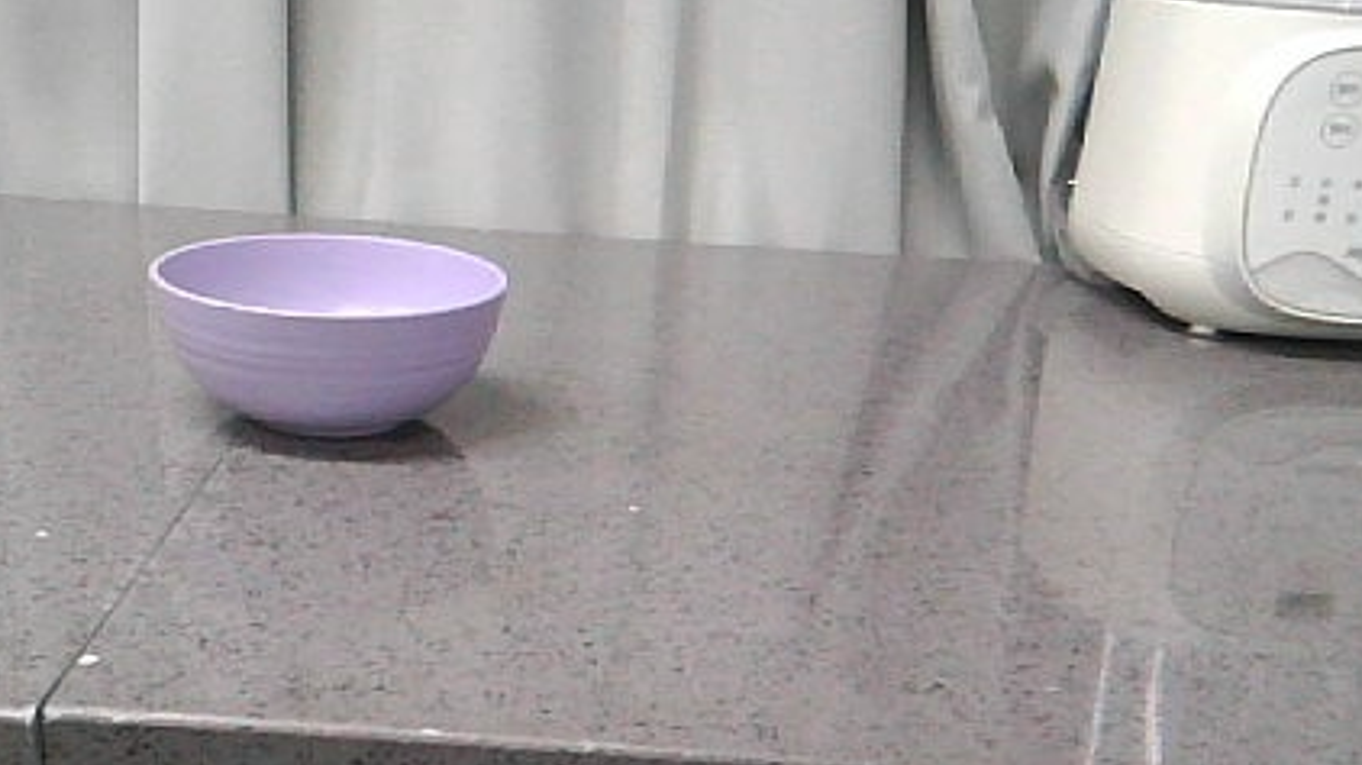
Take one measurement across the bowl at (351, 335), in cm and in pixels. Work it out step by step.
Physical size ≈ 11.5 cm
Opposite edges: (172, 335), (492, 335)
Size in pixels = 492 − 172 = 320 px
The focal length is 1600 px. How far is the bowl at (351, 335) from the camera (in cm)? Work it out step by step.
Distance = focal length × physical size ÷ size in pixels = 1600 × 11.5 ÷ 320 = 57.5 cm
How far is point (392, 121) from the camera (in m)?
0.991
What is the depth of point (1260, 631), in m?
0.491
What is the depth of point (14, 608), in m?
0.453
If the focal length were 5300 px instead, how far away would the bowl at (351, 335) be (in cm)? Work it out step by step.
Distance = focal length × physical size ÷ size in pixels = 5300 × 11.5 ÷ 320 = 190.5 cm
